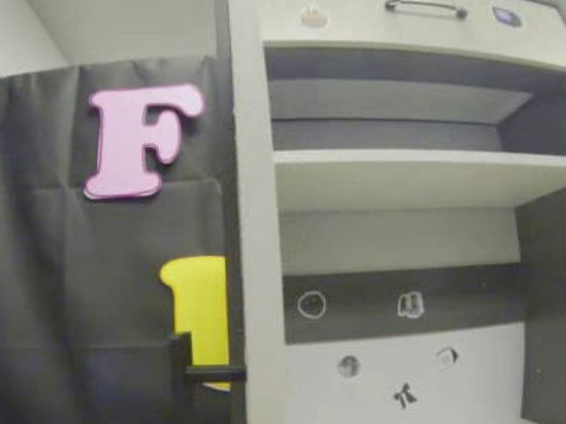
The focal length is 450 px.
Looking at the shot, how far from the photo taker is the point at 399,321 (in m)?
0.721

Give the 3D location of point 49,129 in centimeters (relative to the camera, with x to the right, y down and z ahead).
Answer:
(-54.7, -23.7, 94.4)

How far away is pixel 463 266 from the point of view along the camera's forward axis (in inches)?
29.57

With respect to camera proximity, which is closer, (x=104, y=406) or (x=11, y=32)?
(x=104, y=406)

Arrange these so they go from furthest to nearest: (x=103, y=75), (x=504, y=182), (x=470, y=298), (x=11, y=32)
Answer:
(x=11, y=32) > (x=103, y=75) > (x=470, y=298) > (x=504, y=182)

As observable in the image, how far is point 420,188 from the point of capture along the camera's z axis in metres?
0.616

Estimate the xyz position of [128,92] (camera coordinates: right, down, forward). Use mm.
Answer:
(-361, -336, 995)

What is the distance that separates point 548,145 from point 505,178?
158mm

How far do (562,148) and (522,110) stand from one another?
136 millimetres

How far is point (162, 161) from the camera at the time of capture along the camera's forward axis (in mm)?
965

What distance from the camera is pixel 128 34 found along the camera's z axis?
214.5 cm

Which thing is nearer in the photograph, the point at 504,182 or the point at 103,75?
the point at 504,182

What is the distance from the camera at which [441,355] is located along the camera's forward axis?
71.4 centimetres

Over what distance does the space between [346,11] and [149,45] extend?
2092 millimetres

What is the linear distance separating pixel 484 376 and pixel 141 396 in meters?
0.695

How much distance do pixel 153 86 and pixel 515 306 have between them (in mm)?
967

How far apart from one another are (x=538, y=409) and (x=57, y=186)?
113.0 cm

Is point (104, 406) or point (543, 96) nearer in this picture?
point (543, 96)

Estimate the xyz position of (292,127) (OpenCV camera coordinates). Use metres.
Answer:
(0.019, -0.169, 0.767)

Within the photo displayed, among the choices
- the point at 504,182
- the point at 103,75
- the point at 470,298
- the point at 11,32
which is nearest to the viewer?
the point at 504,182

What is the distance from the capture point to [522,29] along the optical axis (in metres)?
0.545

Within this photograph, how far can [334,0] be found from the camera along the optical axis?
1.748ft

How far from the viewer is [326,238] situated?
741 millimetres
